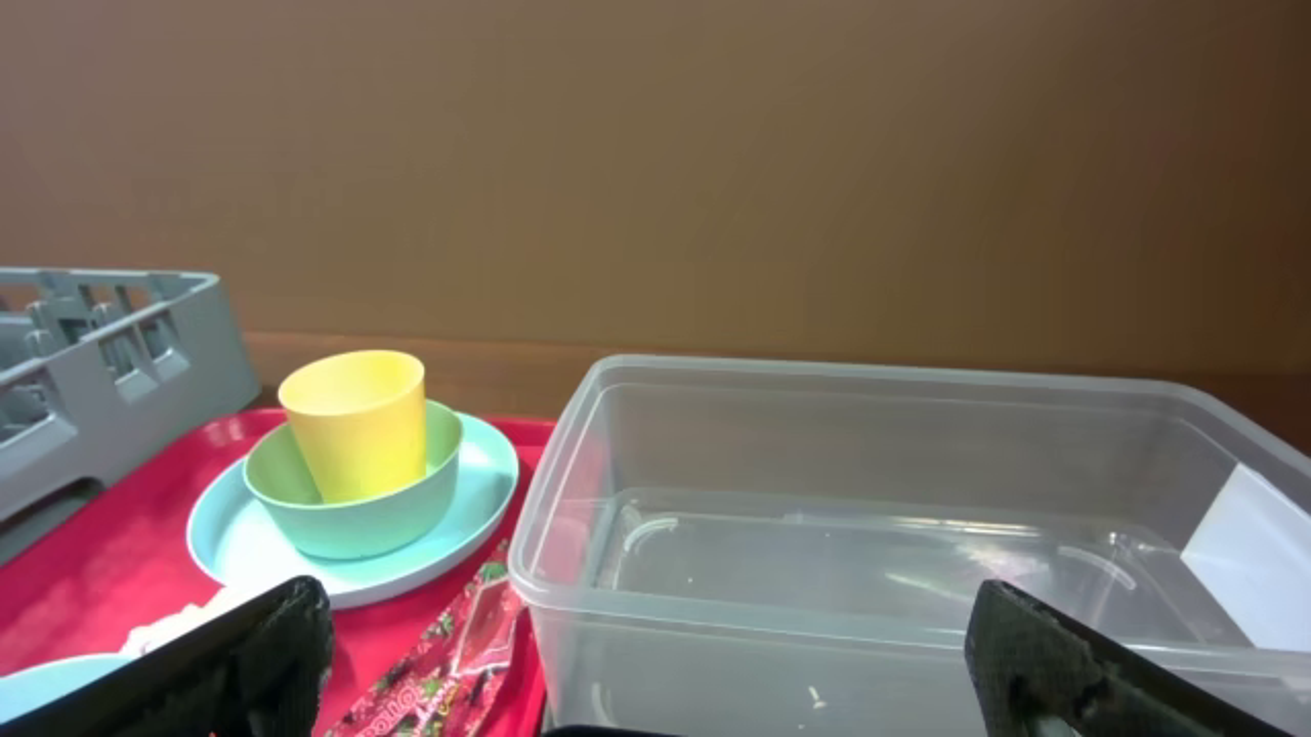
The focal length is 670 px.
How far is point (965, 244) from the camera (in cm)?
55.3
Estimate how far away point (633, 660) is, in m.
0.227
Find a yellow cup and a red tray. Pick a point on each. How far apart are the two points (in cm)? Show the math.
Yellow cup: pixel (353, 396), depth ≈ 37.1 cm
Red tray: pixel (107, 574), depth ≈ 35.0 cm
Gap across the image ≈ 15.5 cm
Depth gap = 37.1 - 35.0 = 2.1 cm
Straight-line distance = √(gap across the image² + depth gap²) = √(15.5² + 2.1²) = 15.6 cm
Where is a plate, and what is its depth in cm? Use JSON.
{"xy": [242, 553], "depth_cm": 36.0}
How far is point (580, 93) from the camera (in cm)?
53.4
